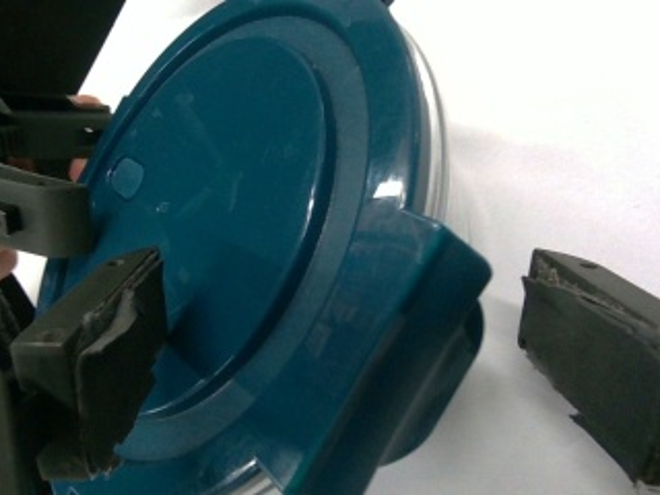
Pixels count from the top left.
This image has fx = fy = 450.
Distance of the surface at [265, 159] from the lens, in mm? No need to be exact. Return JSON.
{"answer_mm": 95}
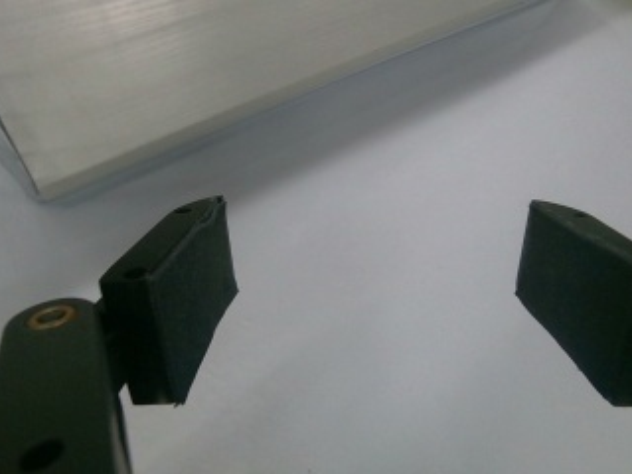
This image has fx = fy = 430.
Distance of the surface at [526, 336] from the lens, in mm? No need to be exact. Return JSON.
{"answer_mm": 193}
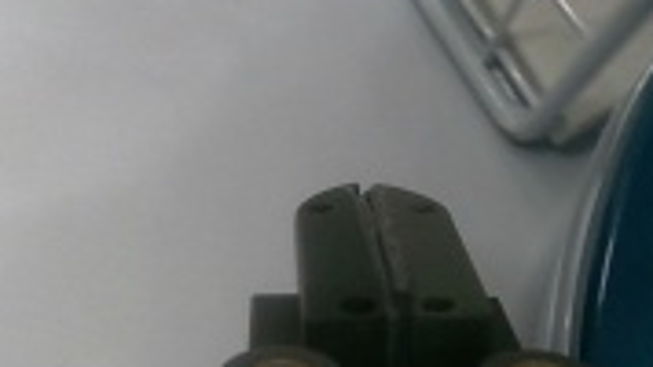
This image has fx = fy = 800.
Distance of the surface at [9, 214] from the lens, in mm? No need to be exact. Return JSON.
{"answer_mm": 145}
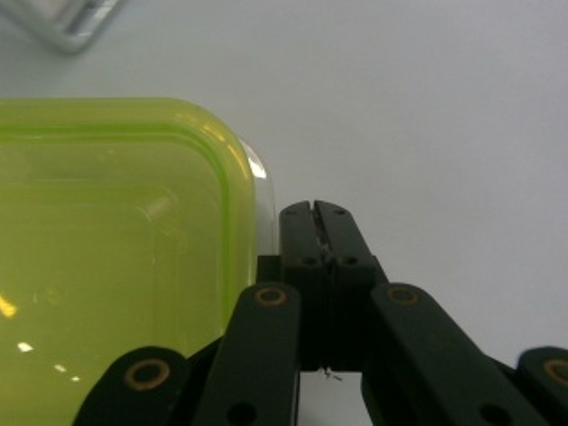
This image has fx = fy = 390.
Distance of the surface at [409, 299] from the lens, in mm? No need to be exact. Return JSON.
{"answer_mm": 73}
